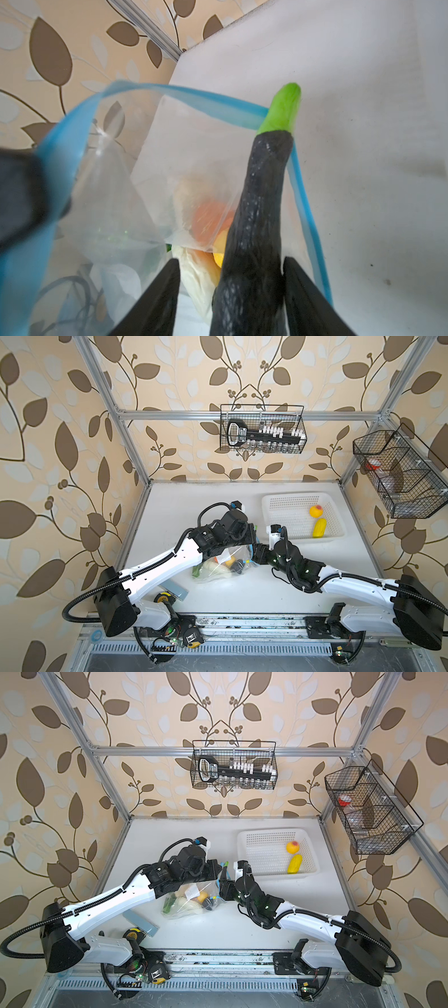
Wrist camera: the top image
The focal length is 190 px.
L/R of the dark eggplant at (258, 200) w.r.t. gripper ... right
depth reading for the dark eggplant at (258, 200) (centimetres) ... 9
